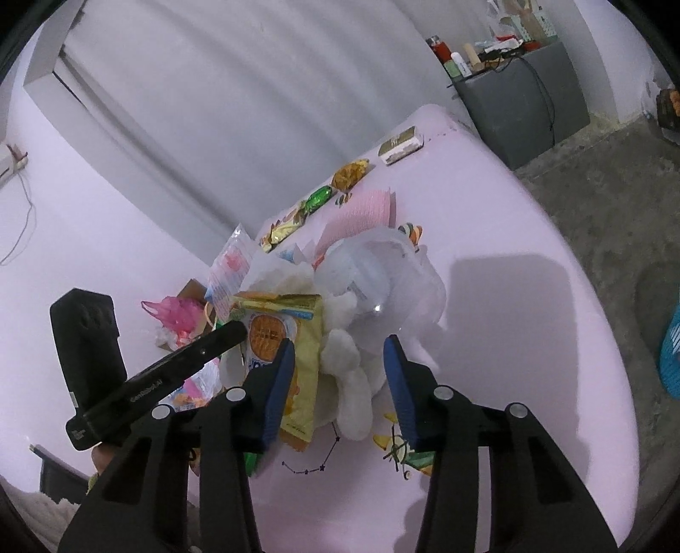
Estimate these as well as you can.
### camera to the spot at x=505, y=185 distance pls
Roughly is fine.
8 in

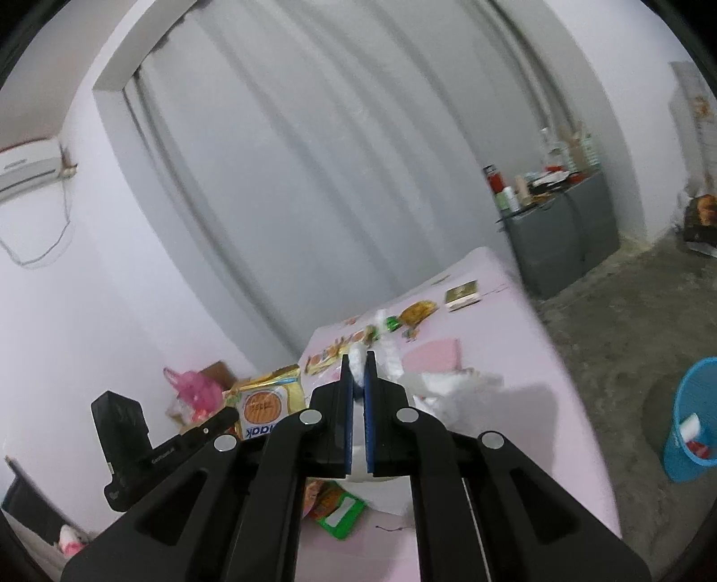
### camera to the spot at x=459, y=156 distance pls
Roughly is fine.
37 in

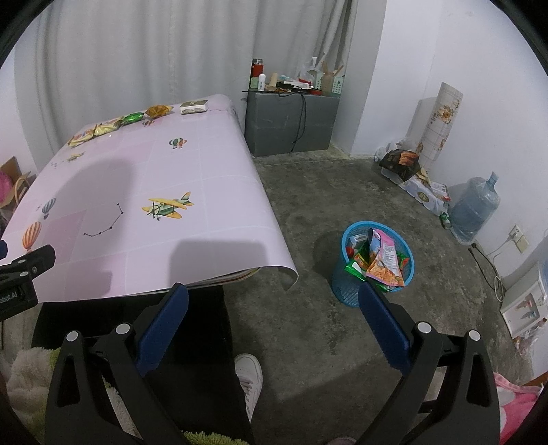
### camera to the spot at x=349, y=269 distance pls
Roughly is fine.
20 in

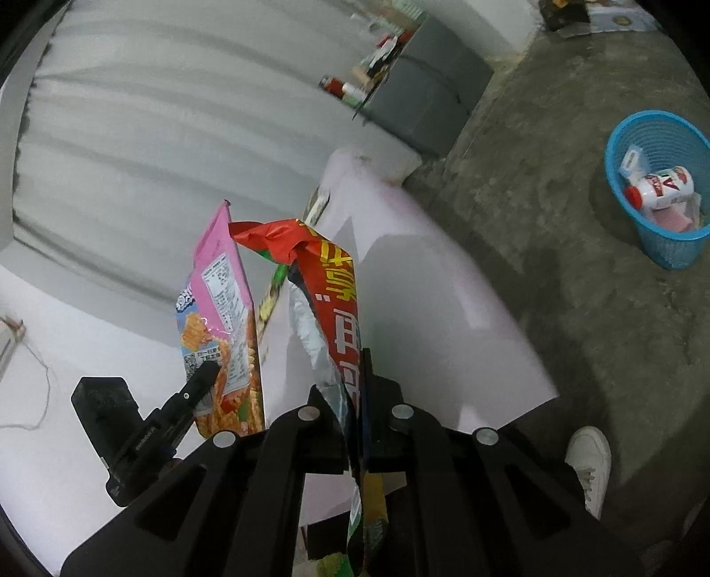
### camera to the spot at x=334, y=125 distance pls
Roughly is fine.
38 in

